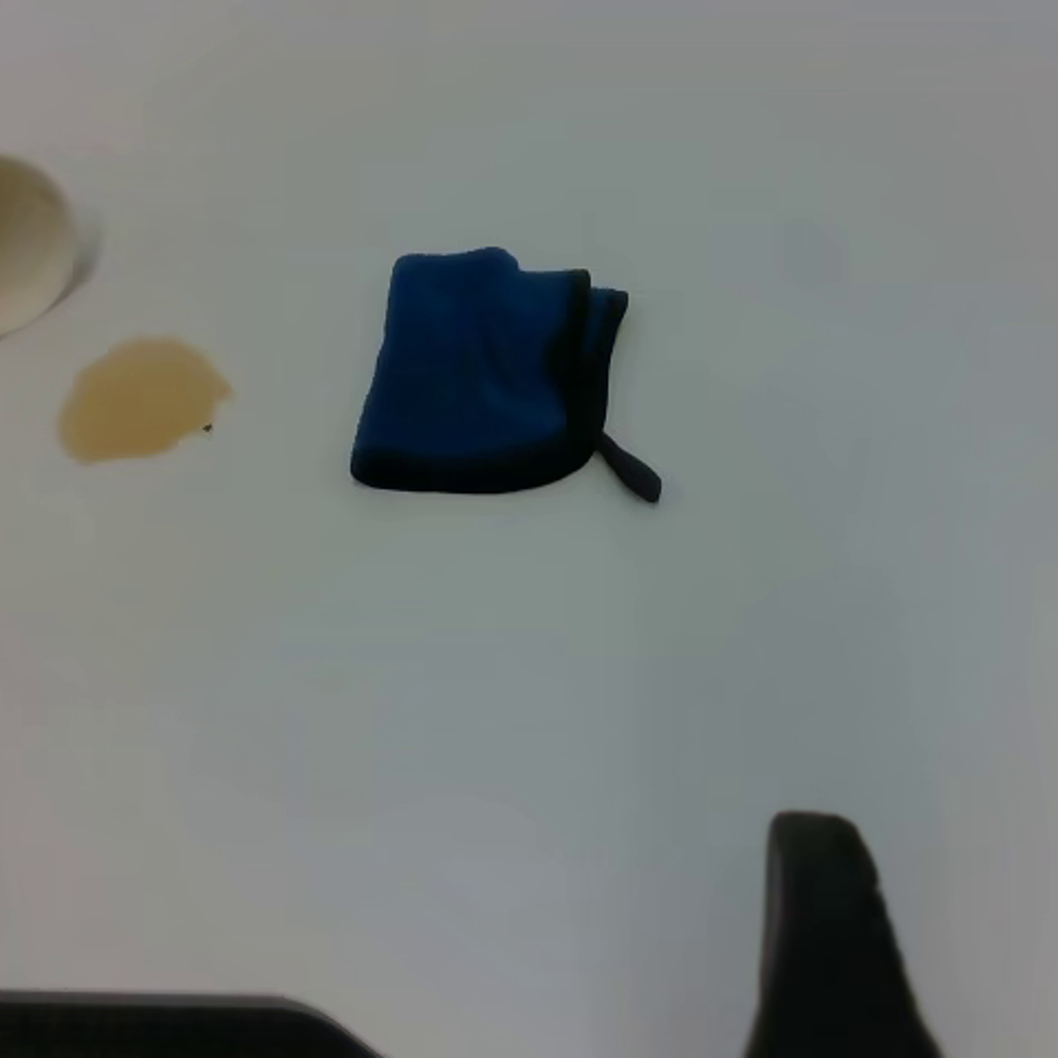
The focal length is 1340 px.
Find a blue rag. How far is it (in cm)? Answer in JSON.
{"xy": [486, 402], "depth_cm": 58.0}
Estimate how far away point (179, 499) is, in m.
0.572
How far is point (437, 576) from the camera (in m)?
0.546
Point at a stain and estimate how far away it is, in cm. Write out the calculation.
Location: (153, 391)
Edge pixels: (61, 436), (210, 365)
Apparent size = √((210 − 61)² + (436 − 365)²) = 165 px
Real size ≈ 7.1 cm
Depth = focal length × real size / apparent size = 1340 × 7.1 / 165 = 57.7 cm
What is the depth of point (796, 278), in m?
0.622
